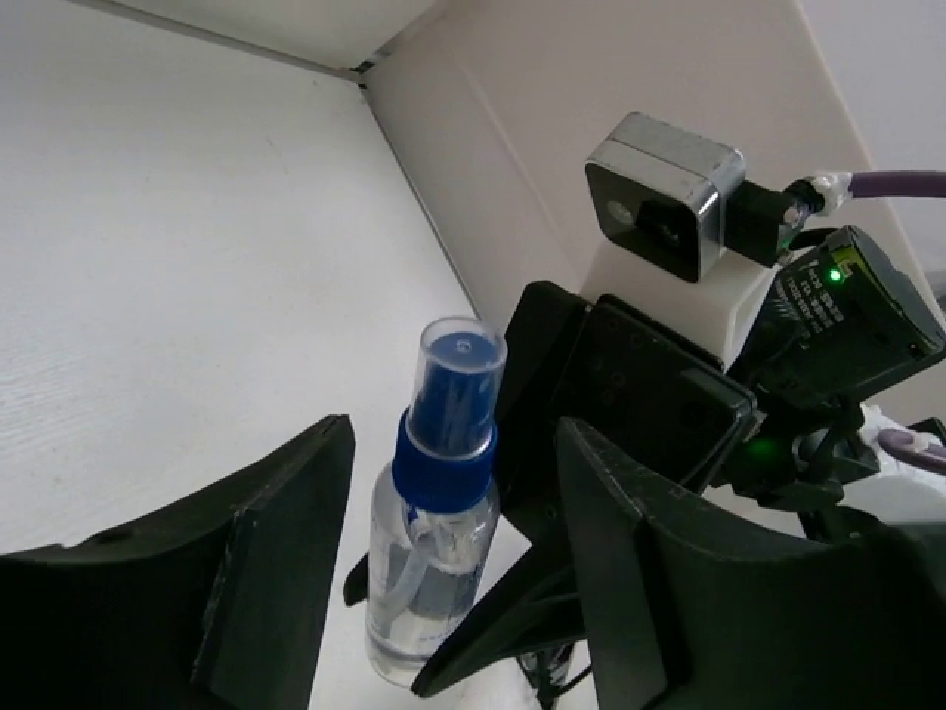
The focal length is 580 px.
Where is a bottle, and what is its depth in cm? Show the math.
Location: (438, 518)
Edges: (373, 497), (497, 505)
Size in the image = sqrt((497 - 373)^2 + (505 - 497)^2) = 124 px
Physical size: about 3.1 cm
Depth = focal length * physical size / size in the image = 580 * 3.1 / 124 = 14.5 cm
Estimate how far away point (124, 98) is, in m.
0.484
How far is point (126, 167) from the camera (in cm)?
45.8
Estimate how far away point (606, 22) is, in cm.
78.0
